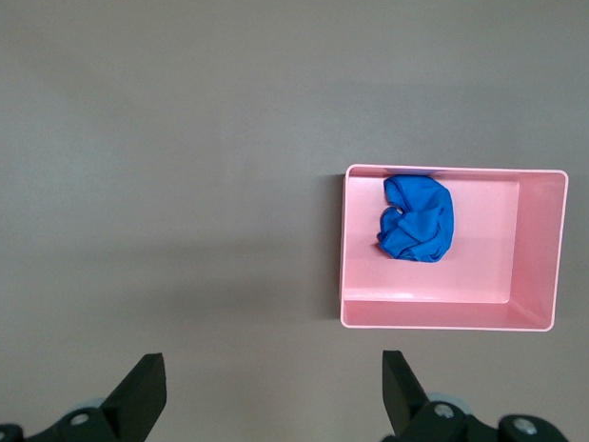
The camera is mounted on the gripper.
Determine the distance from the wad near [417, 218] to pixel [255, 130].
approx. 0.306 m
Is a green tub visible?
no
